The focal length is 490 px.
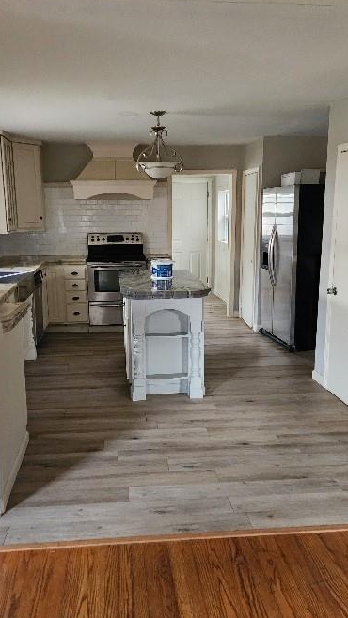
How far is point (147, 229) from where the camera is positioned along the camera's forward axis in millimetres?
6594

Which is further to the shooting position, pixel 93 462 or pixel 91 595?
pixel 93 462

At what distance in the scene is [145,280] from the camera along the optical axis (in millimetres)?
4236

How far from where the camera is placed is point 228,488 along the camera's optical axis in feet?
9.00

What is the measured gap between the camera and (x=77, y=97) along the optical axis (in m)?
3.63

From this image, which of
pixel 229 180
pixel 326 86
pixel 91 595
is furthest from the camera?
pixel 229 180

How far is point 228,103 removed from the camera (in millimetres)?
3961

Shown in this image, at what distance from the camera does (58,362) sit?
5.03m

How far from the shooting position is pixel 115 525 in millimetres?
2411

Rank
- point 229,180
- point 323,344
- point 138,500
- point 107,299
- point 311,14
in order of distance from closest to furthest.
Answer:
1. point 311,14
2. point 138,500
3. point 323,344
4. point 107,299
5. point 229,180

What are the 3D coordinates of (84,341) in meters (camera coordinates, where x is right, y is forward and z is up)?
(-1.08, 5.85, -0.39)

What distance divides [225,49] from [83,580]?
8.24 feet

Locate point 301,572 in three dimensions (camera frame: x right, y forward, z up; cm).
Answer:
(43, 165, -88)

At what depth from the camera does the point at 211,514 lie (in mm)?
2509

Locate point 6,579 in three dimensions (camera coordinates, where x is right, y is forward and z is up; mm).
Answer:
(-554, 1606, -895)

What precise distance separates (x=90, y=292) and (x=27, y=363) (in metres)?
1.44

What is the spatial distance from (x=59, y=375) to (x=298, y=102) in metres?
3.18

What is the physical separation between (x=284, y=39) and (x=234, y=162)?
4.29 meters

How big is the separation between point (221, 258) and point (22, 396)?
18.0 ft

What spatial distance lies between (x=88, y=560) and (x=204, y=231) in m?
7.54

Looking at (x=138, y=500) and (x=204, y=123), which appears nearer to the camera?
(x=138, y=500)

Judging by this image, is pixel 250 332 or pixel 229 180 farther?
pixel 229 180

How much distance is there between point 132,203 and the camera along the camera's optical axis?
6.50m
